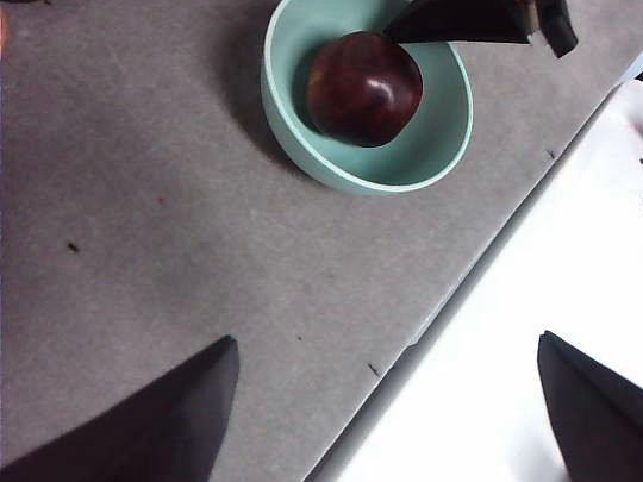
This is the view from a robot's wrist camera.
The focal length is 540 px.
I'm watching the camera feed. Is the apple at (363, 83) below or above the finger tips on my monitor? In the shot, the apple at (363, 83) is above the finger tips.
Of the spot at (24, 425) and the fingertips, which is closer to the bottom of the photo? The spot at (24, 425) is closer to the bottom edge than the fingertips.
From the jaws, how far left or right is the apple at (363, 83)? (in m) I'd say 0.014 meters to the left.
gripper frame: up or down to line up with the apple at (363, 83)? Shift up.
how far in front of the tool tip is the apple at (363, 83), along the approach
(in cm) Around 17.5 centimeters forward.
